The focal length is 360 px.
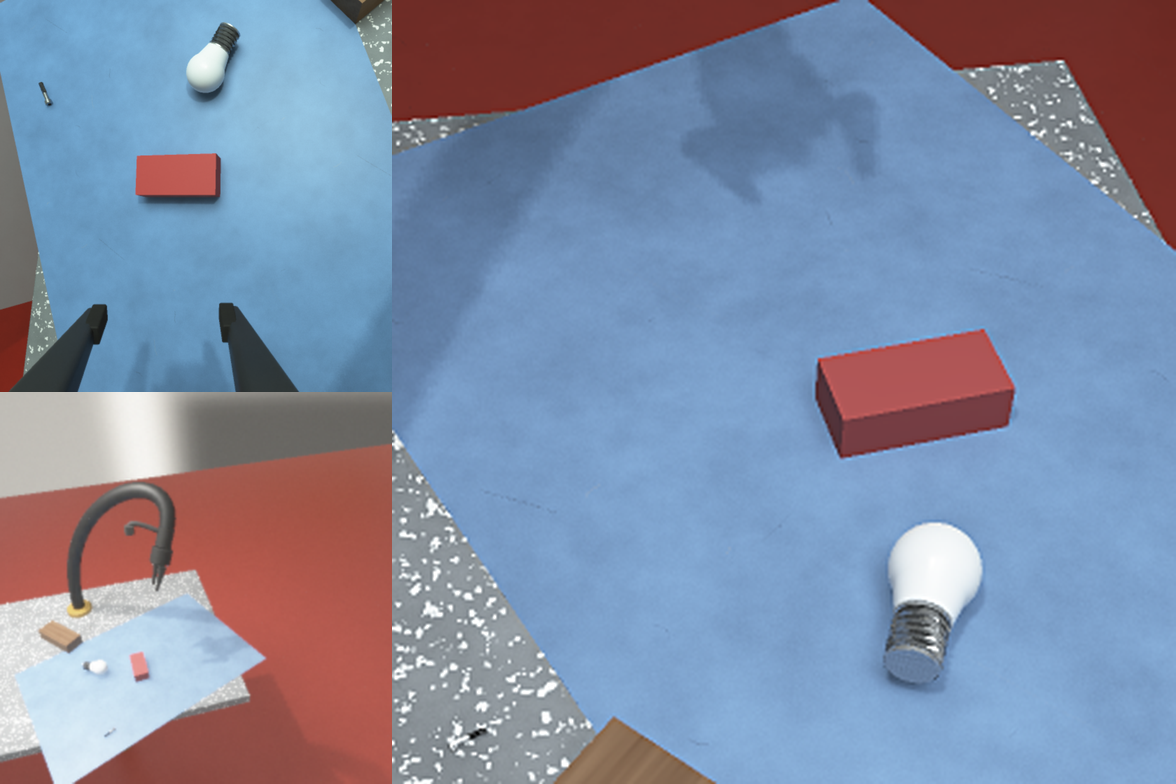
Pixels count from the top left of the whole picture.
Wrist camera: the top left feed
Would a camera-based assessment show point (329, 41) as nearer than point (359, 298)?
No

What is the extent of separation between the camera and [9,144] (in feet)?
2.70

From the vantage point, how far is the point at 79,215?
0.44 metres

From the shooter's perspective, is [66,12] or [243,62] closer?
[243,62]

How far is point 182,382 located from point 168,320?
0.07 metres

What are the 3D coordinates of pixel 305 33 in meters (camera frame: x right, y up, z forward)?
(0.118, 0.175, 0.387)

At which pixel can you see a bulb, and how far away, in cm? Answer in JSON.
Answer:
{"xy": [212, 60], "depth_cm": 37.0}

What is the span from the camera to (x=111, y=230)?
42.3 cm

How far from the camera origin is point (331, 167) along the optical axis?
36.8 cm

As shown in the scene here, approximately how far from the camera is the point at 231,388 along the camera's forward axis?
37.4 cm

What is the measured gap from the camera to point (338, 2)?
0.37 meters

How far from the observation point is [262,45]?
15.65 inches

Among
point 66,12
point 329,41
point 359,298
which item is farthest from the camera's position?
point 66,12

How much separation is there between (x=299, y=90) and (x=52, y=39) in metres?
0.32

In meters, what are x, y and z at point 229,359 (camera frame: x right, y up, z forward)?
(0.035, -0.173, 0.377)

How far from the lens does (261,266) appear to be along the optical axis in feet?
1.24

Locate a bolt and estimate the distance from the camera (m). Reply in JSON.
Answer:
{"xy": [45, 95], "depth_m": 0.454}

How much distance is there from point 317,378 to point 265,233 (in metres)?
0.15

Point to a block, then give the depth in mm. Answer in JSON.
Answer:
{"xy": [178, 175], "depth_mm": 379}

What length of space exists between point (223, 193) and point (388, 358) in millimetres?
226
